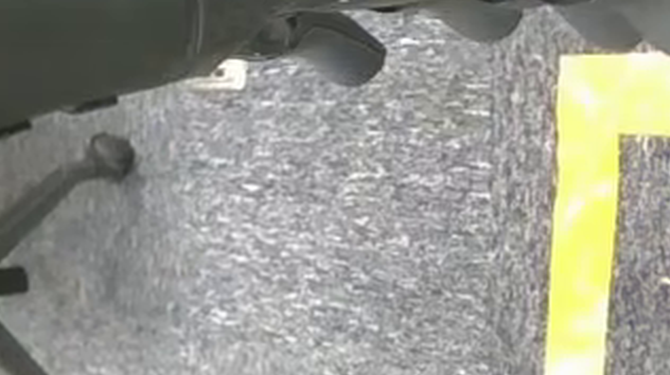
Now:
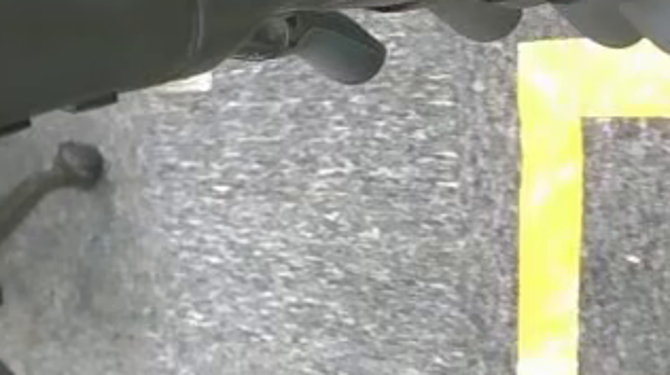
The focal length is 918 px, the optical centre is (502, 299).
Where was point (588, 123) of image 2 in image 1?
[626, 141]
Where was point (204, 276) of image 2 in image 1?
[230, 274]
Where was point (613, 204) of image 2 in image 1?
[648, 224]
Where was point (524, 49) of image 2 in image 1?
[566, 63]
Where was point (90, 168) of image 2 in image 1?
[120, 161]
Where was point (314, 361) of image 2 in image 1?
[336, 365]
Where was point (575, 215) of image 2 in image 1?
[609, 232]
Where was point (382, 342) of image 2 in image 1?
[406, 350]
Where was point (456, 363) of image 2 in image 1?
out of view
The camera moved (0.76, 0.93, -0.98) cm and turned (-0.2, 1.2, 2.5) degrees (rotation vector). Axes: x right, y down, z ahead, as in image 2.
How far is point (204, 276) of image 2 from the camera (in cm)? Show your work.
In image 1: (230, 274)
Lens distortion: small
Without the rotation = (230, 274) rotated by (0.2, -1.2, -2.5) degrees = (208, 283)
Shift in y = 283 - 276 = 7 px, too small to triangulate
Estimated depth ≈ 101.2 cm
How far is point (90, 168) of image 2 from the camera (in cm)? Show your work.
In image 1: (120, 161)
Lens distortion: small
Without the rotation = (120, 161) rotated by (0.2, -1.2, -2.5) degrees = (91, 174)
Shift in y = 174 - 168 = 6 px, too small to triangulate
Estimated depth ≈ 109.4 cm
